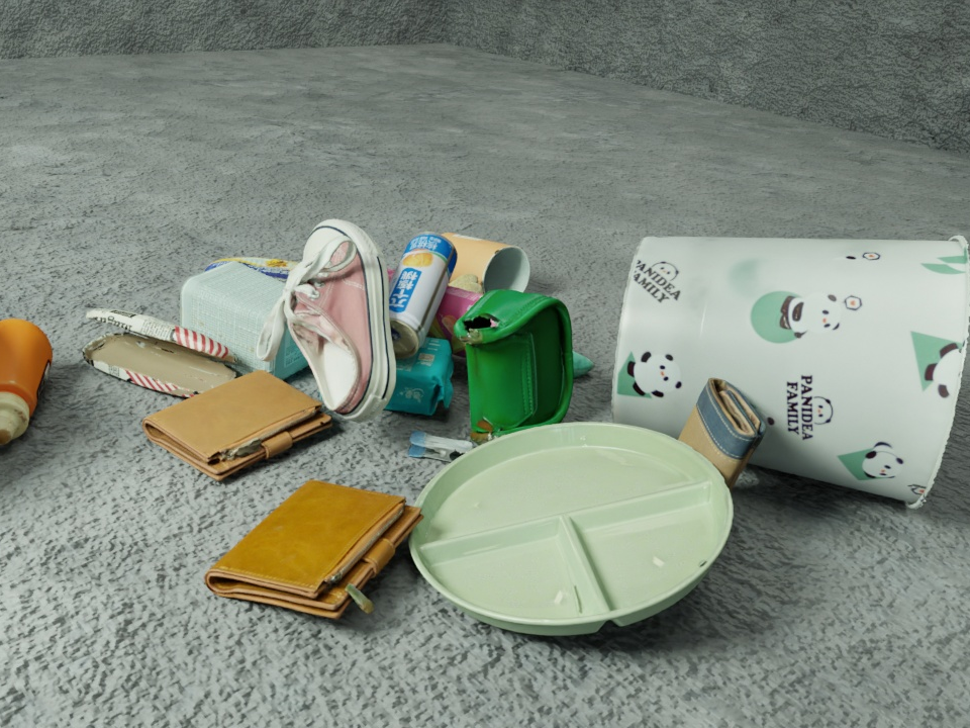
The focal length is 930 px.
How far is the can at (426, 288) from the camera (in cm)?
89.3
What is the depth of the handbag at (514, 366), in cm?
83.8
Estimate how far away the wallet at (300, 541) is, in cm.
65.3
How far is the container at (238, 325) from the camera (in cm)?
93.0
